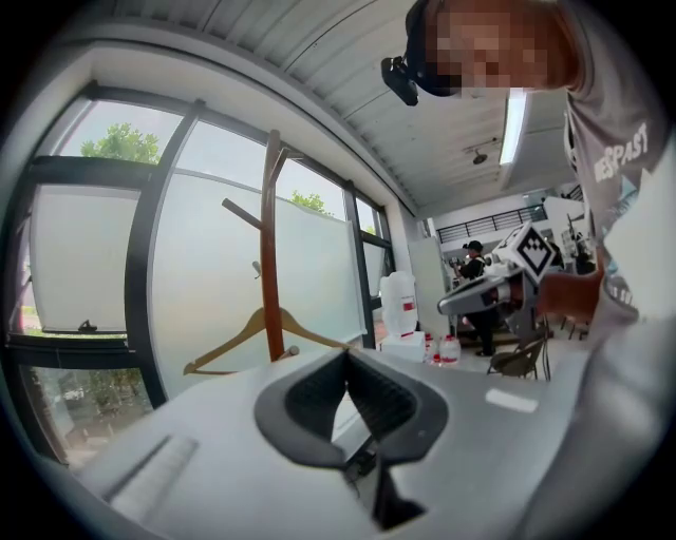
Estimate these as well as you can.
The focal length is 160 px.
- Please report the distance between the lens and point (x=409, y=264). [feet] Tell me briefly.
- Approximately 7.7 ft.
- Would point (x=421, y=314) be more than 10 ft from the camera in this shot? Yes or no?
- no
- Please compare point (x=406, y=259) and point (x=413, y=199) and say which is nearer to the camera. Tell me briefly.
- Point (x=406, y=259) is nearer.
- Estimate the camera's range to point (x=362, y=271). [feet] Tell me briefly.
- Estimated at 5.6 ft.
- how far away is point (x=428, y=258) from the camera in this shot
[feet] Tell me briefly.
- It's about 6.9 ft away.
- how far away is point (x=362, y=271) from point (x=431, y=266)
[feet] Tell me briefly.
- Just about 3.6 ft.
